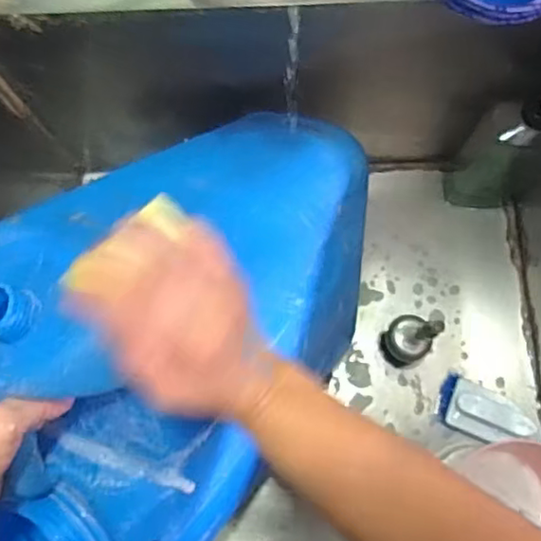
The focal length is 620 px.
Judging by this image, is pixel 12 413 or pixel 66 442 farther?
pixel 66 442

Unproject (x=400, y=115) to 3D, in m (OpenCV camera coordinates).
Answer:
(0.177, -0.212, 0.824)

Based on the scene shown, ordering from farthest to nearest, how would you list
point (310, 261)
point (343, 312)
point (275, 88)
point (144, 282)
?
1. point (275, 88)
2. point (343, 312)
3. point (310, 261)
4. point (144, 282)

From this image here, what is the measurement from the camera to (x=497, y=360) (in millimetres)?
818

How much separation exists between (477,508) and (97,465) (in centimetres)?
26.5

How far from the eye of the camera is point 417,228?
84.8 centimetres

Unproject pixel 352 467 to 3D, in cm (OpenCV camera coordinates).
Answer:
(5.0, 11.8, 38.6)

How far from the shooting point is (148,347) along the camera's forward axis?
36.0 centimetres

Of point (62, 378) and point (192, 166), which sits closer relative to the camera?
point (62, 378)

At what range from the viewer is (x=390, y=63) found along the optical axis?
0.794 m

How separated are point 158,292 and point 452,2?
13.51 inches

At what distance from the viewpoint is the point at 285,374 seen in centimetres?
40.8

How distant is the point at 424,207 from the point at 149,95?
1.395 feet

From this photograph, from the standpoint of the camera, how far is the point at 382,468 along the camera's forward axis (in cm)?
38.3

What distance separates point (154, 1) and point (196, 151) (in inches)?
5.25

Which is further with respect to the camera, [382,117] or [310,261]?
[382,117]

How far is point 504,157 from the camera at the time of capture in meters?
0.737

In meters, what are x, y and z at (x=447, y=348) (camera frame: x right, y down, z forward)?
(0.233, 0.100, 0.824)

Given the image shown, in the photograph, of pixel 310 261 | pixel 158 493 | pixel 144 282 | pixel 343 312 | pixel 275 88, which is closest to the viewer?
pixel 144 282

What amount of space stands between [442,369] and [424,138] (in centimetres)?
30.5

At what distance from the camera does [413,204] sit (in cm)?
85.7

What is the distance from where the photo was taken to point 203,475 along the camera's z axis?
1.621ft

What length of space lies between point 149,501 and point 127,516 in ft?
0.059
